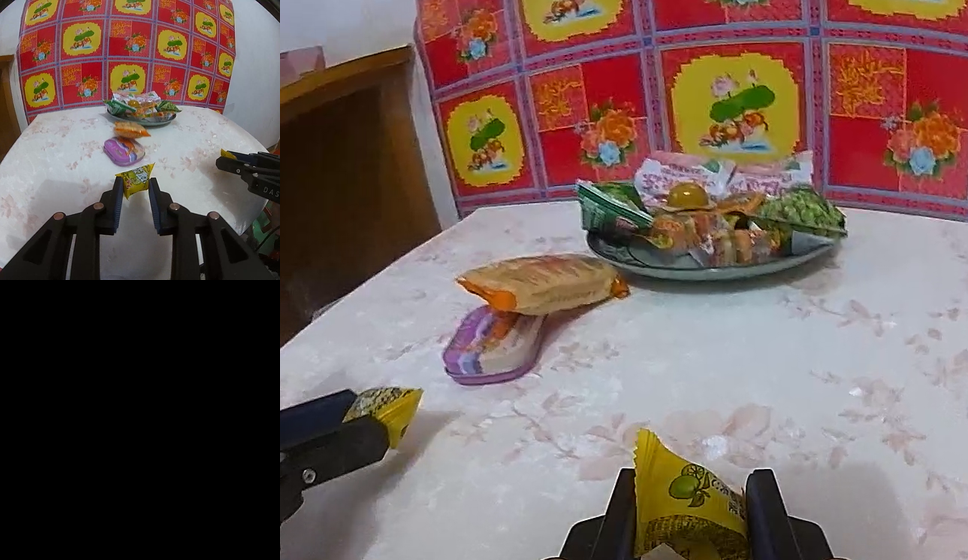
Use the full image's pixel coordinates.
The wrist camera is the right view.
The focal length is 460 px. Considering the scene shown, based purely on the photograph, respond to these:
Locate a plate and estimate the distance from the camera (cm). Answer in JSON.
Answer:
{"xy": [667, 268], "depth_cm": 24.7}

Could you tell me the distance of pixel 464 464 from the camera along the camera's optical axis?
0.169 metres

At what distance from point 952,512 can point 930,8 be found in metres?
0.362

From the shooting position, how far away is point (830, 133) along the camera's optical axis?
0.353 meters

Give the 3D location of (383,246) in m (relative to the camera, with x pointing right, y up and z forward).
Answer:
(-0.362, 0.063, 0.630)

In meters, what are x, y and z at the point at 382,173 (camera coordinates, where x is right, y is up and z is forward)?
(-0.331, 0.156, 0.561)

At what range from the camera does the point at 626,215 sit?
0.291 metres

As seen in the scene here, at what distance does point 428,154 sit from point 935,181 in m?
0.580

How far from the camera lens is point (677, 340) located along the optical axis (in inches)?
8.63

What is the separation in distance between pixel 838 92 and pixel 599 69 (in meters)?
0.220

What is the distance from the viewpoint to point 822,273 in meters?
0.257

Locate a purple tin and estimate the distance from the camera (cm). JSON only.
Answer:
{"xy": [494, 349], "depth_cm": 21.2}

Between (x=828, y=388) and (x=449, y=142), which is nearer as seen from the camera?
(x=828, y=388)

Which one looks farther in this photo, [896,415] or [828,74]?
[828,74]

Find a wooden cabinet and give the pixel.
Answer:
(285,182)

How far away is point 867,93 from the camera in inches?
12.70

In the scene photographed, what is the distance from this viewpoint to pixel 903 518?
10.8 centimetres

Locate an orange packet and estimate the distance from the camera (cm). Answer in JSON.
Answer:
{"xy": [542, 283], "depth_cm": 22.1}

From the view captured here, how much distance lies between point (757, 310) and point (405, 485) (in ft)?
0.618

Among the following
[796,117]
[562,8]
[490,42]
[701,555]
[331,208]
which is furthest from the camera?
[331,208]

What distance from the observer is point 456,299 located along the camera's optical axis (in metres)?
0.311
